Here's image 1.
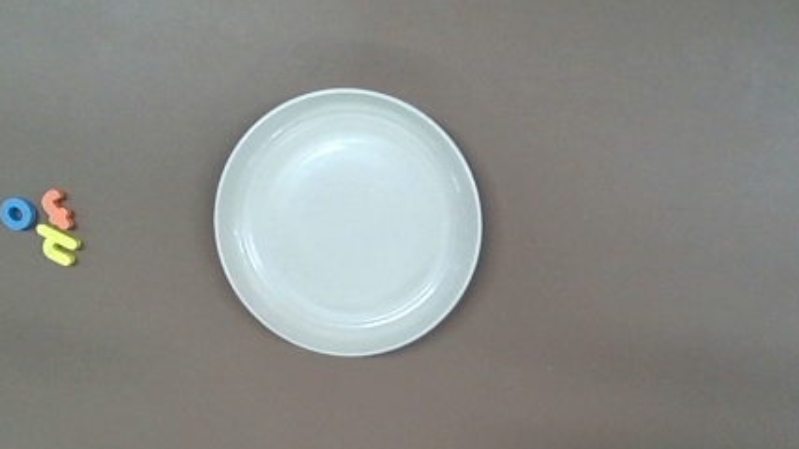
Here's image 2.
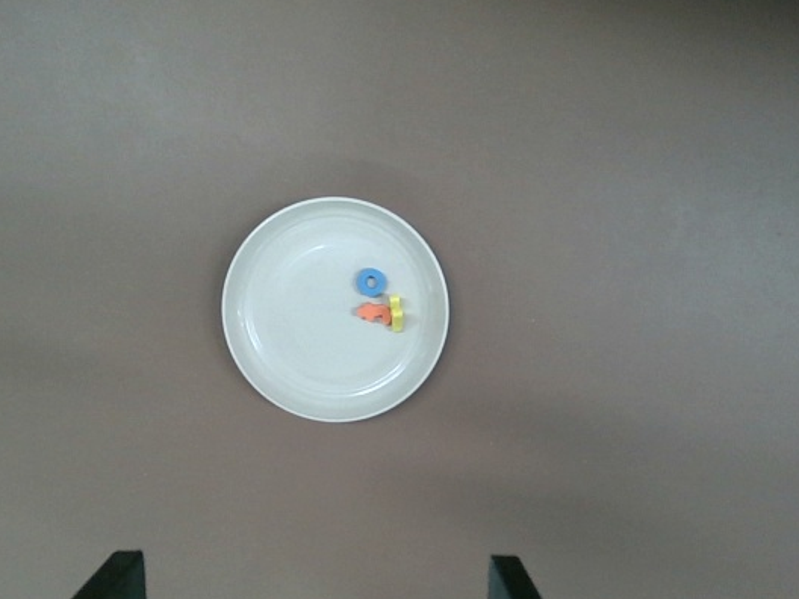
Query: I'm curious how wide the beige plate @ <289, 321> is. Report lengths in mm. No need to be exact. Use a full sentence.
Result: Edge to edge, the beige plate @ <289, 321> spans 200 millimeters.
